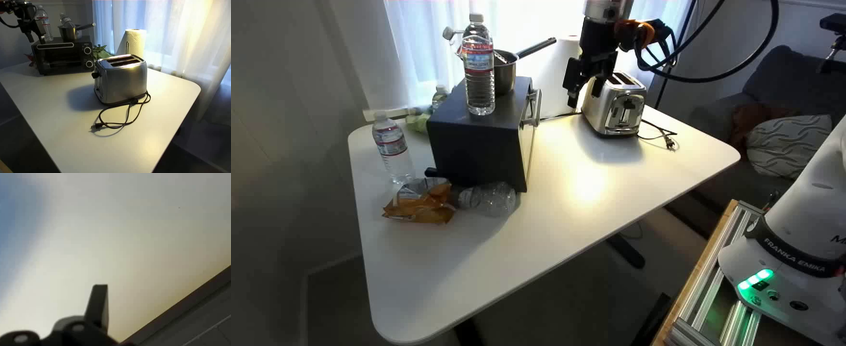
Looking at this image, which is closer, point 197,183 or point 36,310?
point 197,183

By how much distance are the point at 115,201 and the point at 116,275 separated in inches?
3.99

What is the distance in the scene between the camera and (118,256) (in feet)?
1.373

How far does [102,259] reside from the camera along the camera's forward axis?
42.2cm

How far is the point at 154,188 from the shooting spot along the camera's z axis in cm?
37.8

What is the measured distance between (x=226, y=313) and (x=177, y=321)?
0.063m

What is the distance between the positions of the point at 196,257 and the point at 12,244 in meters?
0.240

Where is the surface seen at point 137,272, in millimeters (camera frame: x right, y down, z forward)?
(30, 18, 426)

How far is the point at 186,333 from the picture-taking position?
37.7 centimetres

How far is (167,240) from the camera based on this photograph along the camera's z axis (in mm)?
404

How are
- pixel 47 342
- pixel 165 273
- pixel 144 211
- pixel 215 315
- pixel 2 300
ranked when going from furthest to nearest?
pixel 2 300, pixel 165 273, pixel 144 211, pixel 215 315, pixel 47 342

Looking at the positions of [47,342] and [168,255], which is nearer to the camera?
[47,342]

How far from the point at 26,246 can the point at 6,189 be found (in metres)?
0.075

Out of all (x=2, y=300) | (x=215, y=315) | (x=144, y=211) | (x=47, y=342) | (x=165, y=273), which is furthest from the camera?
(x=2, y=300)

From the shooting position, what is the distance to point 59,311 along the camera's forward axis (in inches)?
18.13

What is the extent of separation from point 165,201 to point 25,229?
0.180 metres

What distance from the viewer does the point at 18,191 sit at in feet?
1.287

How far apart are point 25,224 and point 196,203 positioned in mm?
214

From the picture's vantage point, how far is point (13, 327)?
477 millimetres

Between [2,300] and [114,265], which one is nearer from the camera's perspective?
[114,265]

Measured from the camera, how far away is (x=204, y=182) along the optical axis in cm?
37.0

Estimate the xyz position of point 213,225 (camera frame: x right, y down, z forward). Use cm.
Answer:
(12.2, -4.2, 39.1)

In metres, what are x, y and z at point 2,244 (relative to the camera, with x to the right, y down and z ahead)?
(-0.146, -0.020, 0.423)
